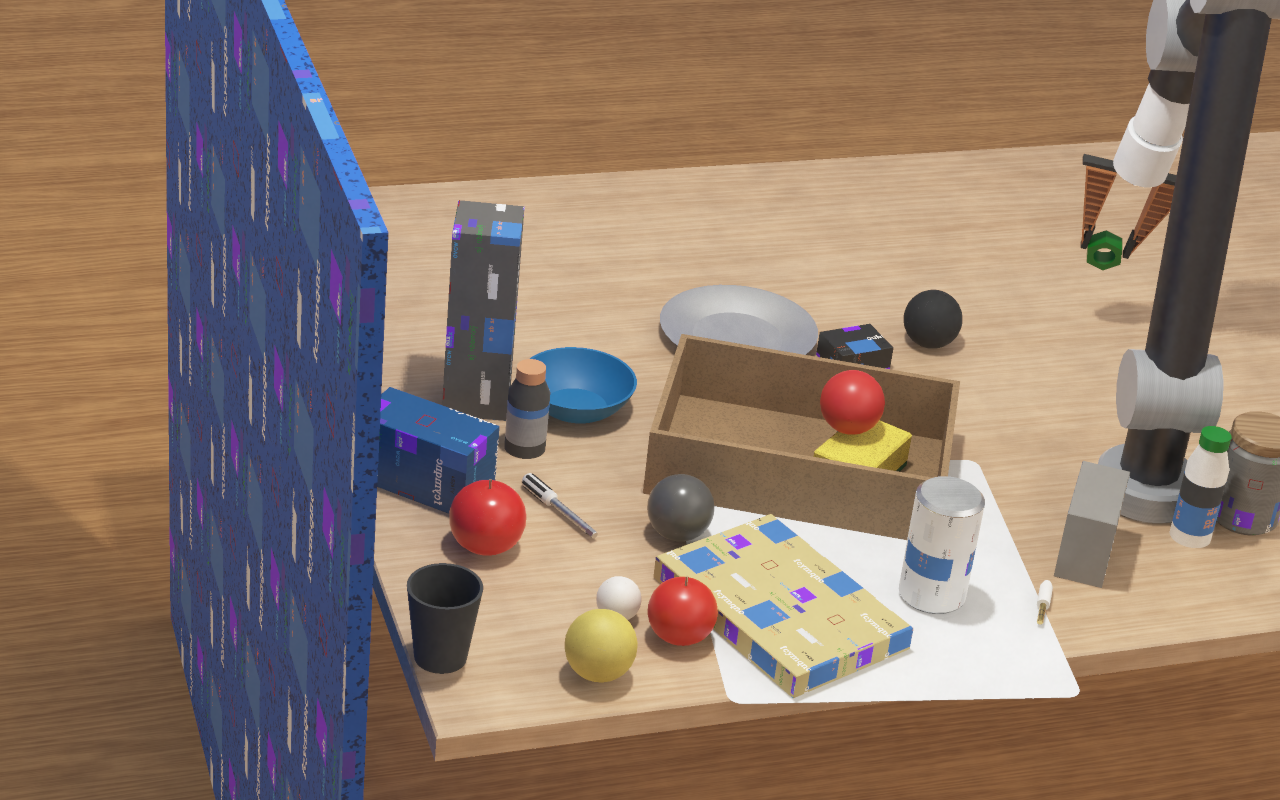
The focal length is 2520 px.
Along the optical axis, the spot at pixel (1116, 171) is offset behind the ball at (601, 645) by fifty-one centimetres.
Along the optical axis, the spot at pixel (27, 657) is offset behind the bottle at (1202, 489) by seventy-one centimetres.
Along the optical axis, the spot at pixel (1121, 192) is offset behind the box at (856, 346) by forty-five centimetres.
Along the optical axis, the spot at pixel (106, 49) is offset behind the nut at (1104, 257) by one hundred eighty-nine centimetres.
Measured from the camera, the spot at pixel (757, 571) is two hundred forty-two centimetres away.
